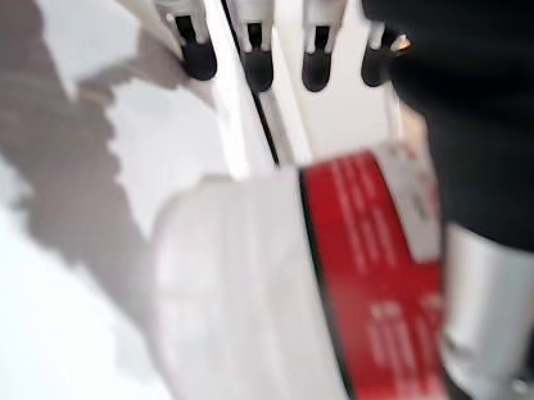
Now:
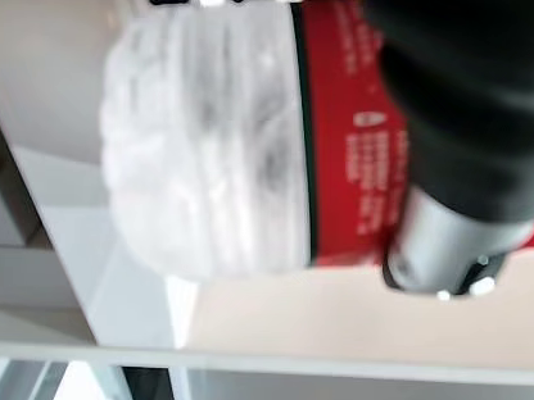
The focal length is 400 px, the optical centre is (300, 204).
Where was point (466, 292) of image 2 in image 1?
on the gripper
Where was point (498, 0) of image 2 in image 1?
on the gripper
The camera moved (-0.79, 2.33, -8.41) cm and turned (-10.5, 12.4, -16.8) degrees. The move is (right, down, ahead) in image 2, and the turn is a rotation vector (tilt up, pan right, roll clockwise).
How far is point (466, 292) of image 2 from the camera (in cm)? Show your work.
In image 1: it moves with the camera, so can't triangulate
Estimated depth ≈ 9.2 cm
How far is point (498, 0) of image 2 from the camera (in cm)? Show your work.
In image 1: it moves with the camera, so can't triangulate
Estimated depth ≈ 4.6 cm
